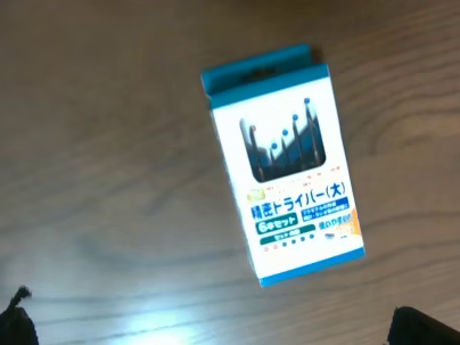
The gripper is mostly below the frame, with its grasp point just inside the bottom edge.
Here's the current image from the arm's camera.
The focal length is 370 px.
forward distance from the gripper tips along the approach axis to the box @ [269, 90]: 16 cm
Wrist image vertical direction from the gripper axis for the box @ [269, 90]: up
